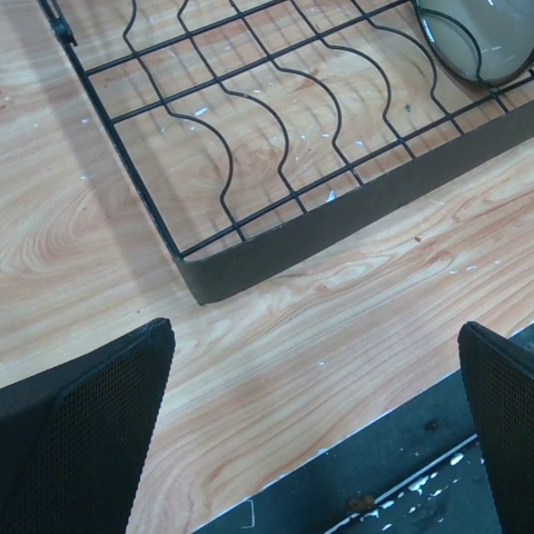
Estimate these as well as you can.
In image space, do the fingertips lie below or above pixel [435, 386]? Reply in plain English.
The fingertips appear above pixel [435, 386] in the image.
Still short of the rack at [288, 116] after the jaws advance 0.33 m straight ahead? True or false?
false
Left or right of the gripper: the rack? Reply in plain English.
In this image, the rack sits on the gripper's left.
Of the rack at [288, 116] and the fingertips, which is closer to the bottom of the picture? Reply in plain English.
The fingertips are nearer the bottom of the picture than the rack at [288, 116].
